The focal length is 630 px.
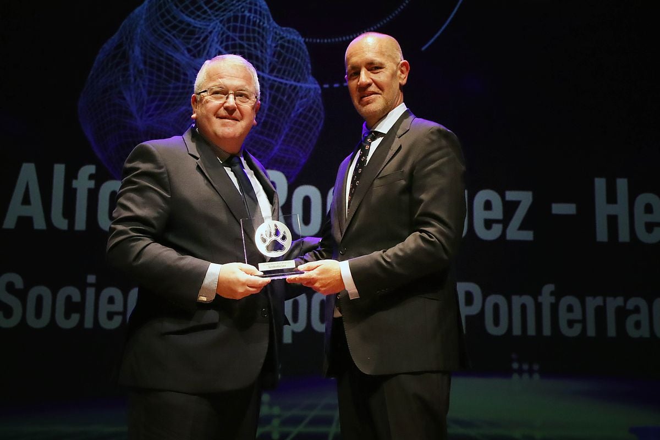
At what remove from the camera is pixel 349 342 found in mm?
2244

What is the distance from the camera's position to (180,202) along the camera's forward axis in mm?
2275

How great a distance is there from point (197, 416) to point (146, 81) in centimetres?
282

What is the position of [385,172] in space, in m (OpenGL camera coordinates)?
(0.21, 0.18, -2.35)

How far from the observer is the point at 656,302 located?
454cm

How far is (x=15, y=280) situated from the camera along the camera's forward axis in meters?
4.18

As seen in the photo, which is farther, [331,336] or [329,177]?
[329,177]

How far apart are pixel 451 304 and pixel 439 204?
382mm

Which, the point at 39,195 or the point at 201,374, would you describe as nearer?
the point at 201,374

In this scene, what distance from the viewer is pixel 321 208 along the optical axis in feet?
14.4

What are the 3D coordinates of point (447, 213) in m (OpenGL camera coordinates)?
(0.42, 0.02, -2.24)

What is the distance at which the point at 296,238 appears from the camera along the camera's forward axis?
235cm

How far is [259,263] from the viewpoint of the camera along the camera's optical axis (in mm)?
2256

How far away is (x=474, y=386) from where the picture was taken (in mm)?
4348

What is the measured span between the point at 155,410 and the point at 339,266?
2.65 feet

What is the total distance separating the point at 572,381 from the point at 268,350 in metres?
2.85

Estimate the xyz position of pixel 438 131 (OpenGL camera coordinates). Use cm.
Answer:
(41, 33, -235)

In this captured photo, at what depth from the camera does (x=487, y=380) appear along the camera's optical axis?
14.3 feet

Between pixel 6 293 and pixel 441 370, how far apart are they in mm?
3201

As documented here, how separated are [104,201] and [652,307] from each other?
396 cm

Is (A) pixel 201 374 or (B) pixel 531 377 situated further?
(B) pixel 531 377
